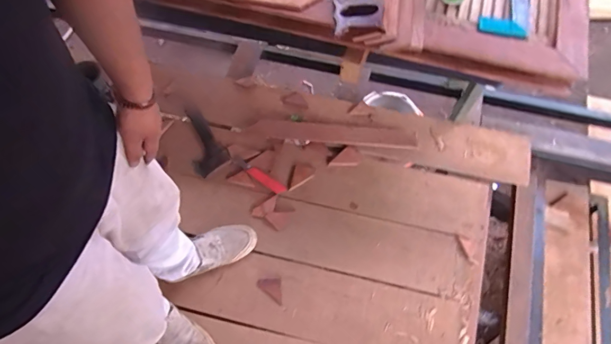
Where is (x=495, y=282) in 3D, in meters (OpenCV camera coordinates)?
(0.814, 0.472, 1.729)

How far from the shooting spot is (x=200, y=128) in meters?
1.321

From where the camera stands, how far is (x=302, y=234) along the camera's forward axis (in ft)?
3.937

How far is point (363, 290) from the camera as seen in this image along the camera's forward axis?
113.4 cm

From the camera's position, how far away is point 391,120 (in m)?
1.329

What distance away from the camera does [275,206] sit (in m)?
1.234

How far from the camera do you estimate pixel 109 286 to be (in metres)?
0.544

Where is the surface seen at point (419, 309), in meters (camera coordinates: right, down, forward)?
(0.310, 0.375, 1.100)

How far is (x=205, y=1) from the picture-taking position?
91.7 cm

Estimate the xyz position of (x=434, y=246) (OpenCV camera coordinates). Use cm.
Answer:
(37.2, 21.5, 116.7)

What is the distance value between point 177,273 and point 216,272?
13.3 cm

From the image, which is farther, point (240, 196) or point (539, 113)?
point (539, 113)

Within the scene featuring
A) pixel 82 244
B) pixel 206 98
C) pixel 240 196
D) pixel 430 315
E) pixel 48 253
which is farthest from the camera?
pixel 206 98

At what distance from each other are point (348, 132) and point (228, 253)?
0.543 metres

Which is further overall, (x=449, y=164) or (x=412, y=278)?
(x=449, y=164)

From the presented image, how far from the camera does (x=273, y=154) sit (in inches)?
51.71

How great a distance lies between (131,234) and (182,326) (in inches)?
17.16

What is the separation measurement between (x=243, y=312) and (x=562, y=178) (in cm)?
127.3

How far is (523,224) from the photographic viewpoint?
127.1 cm

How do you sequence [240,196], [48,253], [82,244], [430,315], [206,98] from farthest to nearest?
[206,98]
[240,196]
[430,315]
[82,244]
[48,253]

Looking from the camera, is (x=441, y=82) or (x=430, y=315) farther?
(x=441, y=82)

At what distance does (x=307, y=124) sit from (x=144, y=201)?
0.741 meters

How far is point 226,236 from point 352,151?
47.1 cm
